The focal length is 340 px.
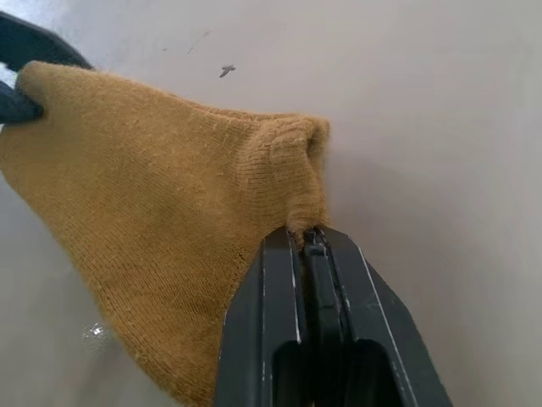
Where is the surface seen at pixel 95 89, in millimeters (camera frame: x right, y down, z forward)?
(-69, -46, 133)

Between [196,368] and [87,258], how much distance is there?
0.173ft

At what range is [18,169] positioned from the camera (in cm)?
13.8

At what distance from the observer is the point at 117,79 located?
0.135 meters

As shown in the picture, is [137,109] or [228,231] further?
[137,109]

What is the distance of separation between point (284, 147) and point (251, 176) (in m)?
0.014

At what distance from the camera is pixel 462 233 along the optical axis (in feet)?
0.302

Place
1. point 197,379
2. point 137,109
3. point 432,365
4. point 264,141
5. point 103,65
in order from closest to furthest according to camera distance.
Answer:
point 432,365, point 197,379, point 264,141, point 137,109, point 103,65

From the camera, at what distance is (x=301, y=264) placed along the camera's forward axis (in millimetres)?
76

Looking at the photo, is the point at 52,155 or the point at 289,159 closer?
the point at 289,159

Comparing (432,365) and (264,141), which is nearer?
(432,365)

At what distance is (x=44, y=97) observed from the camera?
140mm

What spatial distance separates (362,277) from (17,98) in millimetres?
156

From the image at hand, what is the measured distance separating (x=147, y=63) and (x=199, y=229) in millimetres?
129

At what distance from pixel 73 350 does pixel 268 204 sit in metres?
0.081

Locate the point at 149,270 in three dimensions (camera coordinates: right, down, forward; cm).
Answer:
(-3.5, 2.0, 9.9)

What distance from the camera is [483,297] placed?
0.277ft

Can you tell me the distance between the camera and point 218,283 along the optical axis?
0.094 meters

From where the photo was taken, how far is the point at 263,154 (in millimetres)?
97

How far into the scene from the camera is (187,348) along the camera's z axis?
8.2cm

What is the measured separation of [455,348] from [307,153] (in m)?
0.063

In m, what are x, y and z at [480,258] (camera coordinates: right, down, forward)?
(0.057, 0.015, 0.089)

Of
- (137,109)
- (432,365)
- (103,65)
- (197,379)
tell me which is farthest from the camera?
(103,65)
